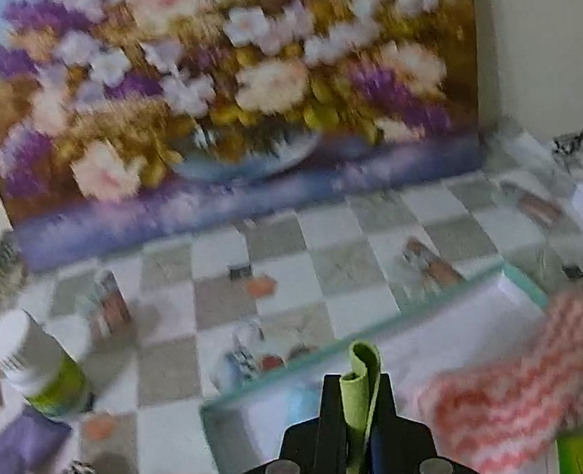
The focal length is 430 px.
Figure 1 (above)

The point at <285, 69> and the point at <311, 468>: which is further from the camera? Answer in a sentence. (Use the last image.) In terms of distance to the camera, between the point at <285, 69> and the point at <311, 468> the larger belongs to the point at <285, 69>.
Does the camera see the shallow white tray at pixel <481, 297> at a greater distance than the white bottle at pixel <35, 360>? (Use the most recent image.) Yes.
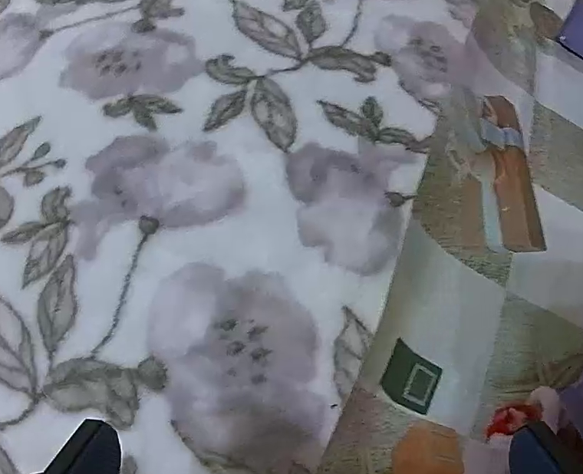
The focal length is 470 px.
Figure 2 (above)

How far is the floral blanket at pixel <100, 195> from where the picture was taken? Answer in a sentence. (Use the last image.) The picture puts the floral blanket at pixel <100, 195> at a depth of 18.3 cm.
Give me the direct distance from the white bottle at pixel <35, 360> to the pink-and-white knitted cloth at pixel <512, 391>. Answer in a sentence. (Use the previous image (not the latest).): Measured in 3D, the distance from the white bottle at pixel <35, 360> to the pink-and-white knitted cloth at pixel <512, 391> is 35.7 cm.
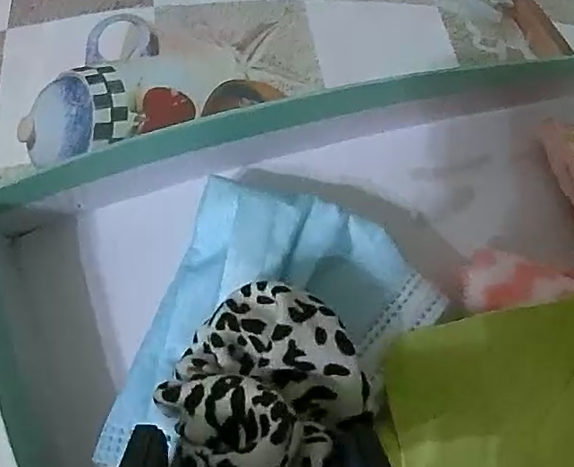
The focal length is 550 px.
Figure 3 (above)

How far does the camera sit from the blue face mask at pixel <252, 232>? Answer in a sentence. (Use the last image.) The depth of the blue face mask at pixel <252, 232> is 15.0 cm.
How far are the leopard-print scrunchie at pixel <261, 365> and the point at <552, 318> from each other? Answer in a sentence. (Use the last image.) The direct distance between the leopard-print scrunchie at pixel <261, 365> and the point at <552, 318> works out to 8.4 cm.
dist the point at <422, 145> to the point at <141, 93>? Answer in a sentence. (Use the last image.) Going straight from the point at <422, 145> to the point at <141, 93> covers 10.3 cm.
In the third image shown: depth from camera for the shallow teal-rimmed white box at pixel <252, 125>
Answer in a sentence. The distance from the camera to the shallow teal-rimmed white box at pixel <252, 125> is 16.4 cm.
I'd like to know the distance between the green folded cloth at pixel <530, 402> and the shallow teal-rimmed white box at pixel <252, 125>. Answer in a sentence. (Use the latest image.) The green folded cloth at pixel <530, 402> and the shallow teal-rimmed white box at pixel <252, 125> are 11.5 cm apart.
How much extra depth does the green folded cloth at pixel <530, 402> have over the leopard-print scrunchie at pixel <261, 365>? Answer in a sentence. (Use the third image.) Relative to the leopard-print scrunchie at pixel <261, 365>, the green folded cloth at pixel <530, 402> is further back by 2.2 cm.
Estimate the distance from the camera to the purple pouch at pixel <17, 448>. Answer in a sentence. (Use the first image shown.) From the lens, the purple pouch at pixel <17, 448> is about 28.5 cm away.
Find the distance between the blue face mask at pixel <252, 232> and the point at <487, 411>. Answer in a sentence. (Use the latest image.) The 3D distance between the blue face mask at pixel <252, 232> and the point at <487, 411> comes to 8.3 cm.
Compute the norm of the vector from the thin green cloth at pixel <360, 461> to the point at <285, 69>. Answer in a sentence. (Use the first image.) Going straight from the thin green cloth at pixel <360, 461> to the point at <285, 69> covers 41.1 cm.
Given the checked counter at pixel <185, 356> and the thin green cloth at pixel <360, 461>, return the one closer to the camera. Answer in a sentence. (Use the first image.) Of the checked counter at pixel <185, 356> and the thin green cloth at pixel <360, 461>, the shallower in depth is the thin green cloth.
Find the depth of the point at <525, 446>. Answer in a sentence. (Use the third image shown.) The camera is separated from the point at <525, 446> by 13.7 cm.
